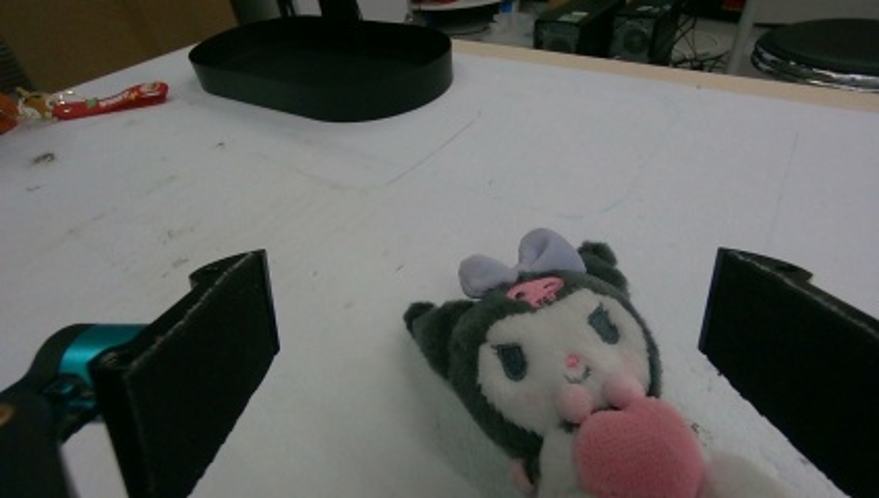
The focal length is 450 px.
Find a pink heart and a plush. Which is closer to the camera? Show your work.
Pink heart: at (639, 461), depth ≈ 9.8 cm
Plush: at (542, 349), depth ≈ 12.6 cm
Compare the depths: 9.8 < 12.6
Closer: pink heart
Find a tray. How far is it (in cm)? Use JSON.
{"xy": [318, 67], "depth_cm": 47.1}
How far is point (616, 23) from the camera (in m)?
1.50
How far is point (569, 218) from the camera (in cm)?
24.6
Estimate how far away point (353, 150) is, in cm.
32.9
